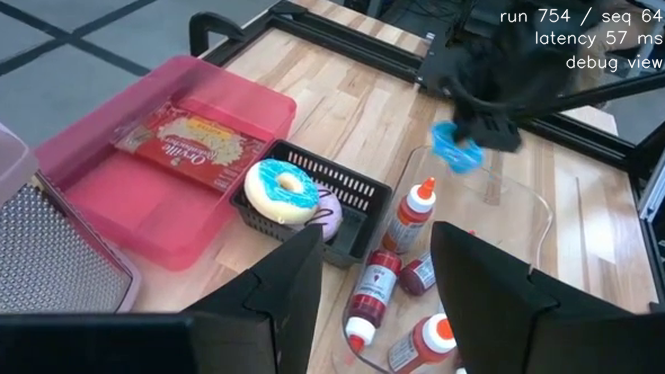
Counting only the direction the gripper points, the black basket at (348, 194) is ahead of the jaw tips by 32.4 centimetres.
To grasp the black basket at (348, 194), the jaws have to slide left.
